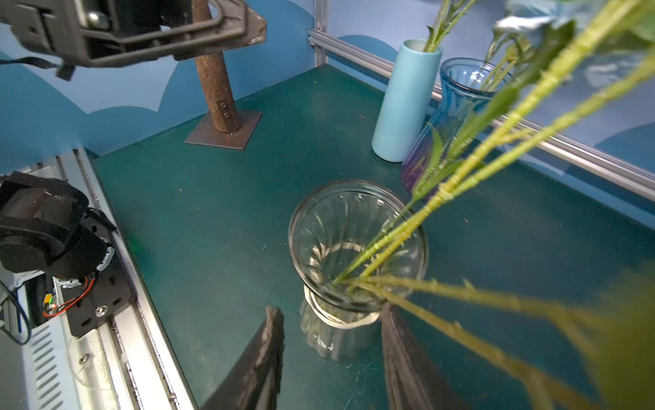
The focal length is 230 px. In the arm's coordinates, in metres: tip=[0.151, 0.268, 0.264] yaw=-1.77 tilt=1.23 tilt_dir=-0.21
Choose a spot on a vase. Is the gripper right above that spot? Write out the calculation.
Vase: pixel (408, 94)
Where the gripper would land: (325, 395)
Error right in the picture: about 0.144 m
Error up in the picture: about 0.378 m
Picture right, in the arm's axes = (cos(yaw), sin(yaw)) = (cos(-1.77), sin(-1.77)) = (-0.198, -0.980)
Picture up, in the arm's axes = (-sin(yaw), cos(yaw)) = (0.980, -0.198)
Move = error right * picture right + error up * picture up = 0.144 * (-0.198, -0.980) + 0.378 * (0.980, -0.198) = (0.342, -0.216) m
Target = tip + move = (0.151, 0.268) + (0.342, -0.216) = (0.493, 0.052) m
Distance to move = sqrt(0.342^2 + (-0.216)^2) = 0.404 m
Lined up (within 0.02 m)? 0.404 >= 0.02, so no
